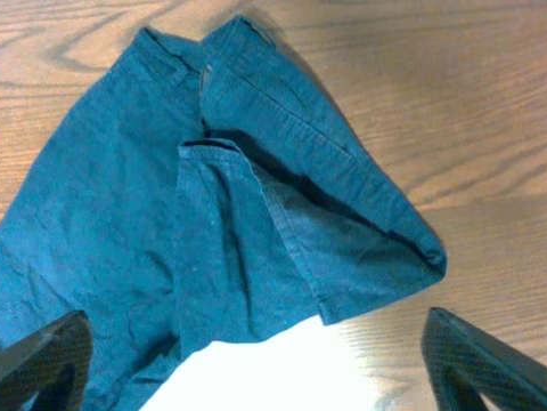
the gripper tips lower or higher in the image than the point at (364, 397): higher
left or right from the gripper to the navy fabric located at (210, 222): left
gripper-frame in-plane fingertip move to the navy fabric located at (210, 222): left: 50 mm, then down: 117 mm
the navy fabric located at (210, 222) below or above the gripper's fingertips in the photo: above
